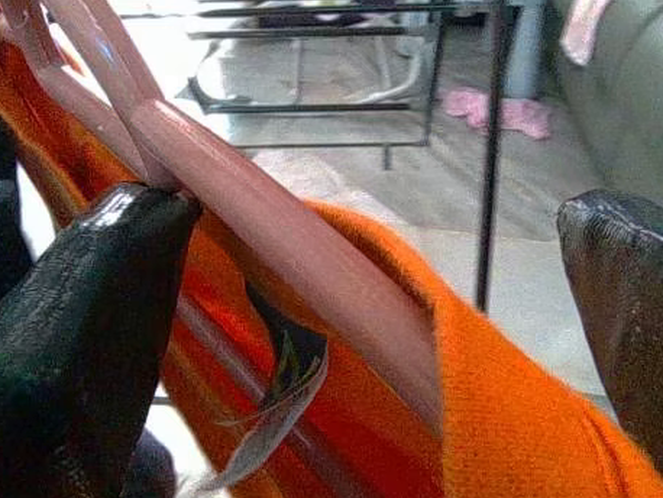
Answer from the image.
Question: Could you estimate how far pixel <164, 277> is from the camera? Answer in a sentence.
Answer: The distance between the camera and pixel <164, 277> comes out to 8.4 cm.

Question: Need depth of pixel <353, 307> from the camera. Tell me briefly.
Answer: The distance from the camera to pixel <353, 307> is 7.5 cm.

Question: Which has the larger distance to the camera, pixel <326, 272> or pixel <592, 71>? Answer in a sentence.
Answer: Of the two, pixel <326, 272> and pixel <592, 71>, the farther is pixel <592, 71>.

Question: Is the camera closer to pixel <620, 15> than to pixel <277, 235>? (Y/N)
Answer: N

